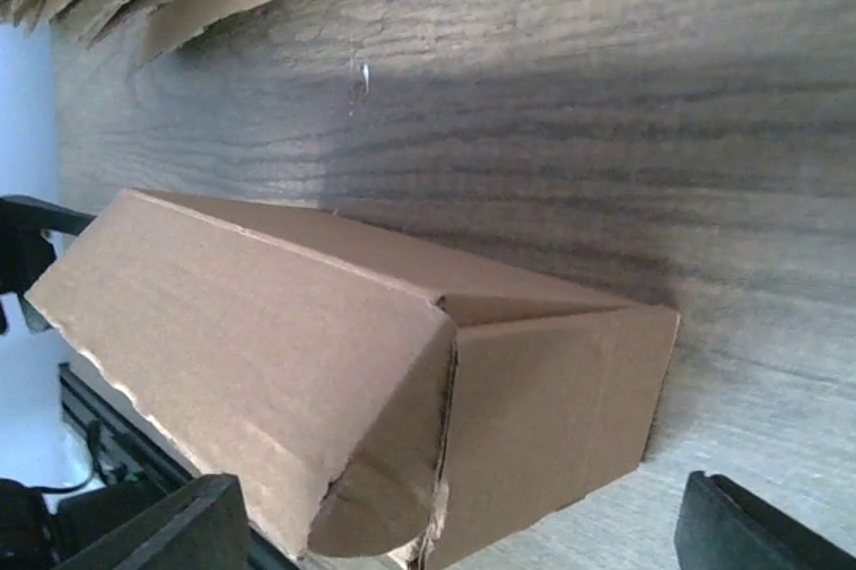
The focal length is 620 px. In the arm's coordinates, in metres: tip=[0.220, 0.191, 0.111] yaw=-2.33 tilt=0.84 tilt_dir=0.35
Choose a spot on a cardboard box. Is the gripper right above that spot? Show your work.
Cardboard box: pixel (409, 397)
Going straight down, the gripper lands at: (727, 389)
Offset right in the picture ≈ -0.017 m
Offset up in the picture ≈ 0.013 m
Picture right, in the arm's axes = (cos(yaw), sin(yaw)) = (cos(-2.33), sin(-2.33)) = (-0.688, -0.725)
Picture up, in the arm's axes = (-sin(yaw), cos(yaw)) = (0.725, -0.688)
Move = offset right * picture right + offset up * picture up = -0.017 * (-0.688, -0.725) + 0.013 * (0.725, -0.688) = (0.021, 0.003) m
Goal = tip + move = (0.220, 0.191) + (0.021, 0.003) = (0.241, 0.194) m
Length of the move = sqrt(0.021^2 + 0.003^2) = 0.021 m
Lined up (within 0.02 m)? 0.021 >= 0.02, so no
